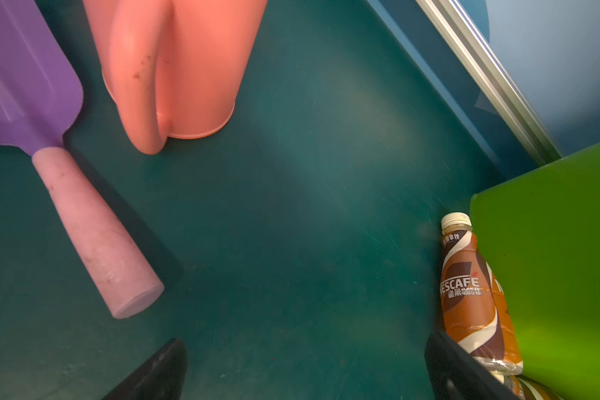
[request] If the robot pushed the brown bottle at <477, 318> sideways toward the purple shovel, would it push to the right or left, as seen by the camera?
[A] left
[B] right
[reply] [A]
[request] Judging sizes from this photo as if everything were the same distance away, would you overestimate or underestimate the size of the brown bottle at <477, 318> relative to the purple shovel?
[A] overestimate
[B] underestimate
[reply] [B]
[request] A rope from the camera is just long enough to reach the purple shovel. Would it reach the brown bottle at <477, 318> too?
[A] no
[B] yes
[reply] [A]
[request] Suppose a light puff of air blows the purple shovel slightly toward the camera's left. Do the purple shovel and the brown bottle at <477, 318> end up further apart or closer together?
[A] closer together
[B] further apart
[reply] [B]
